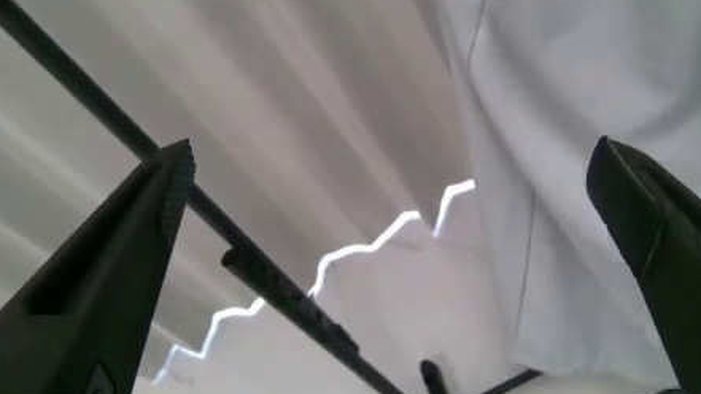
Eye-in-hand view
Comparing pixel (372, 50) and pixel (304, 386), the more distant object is pixel (304, 386).
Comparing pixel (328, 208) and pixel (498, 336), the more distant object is pixel (328, 208).
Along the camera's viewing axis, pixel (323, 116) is 120.8cm out.
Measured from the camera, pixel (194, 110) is 111.8cm away.
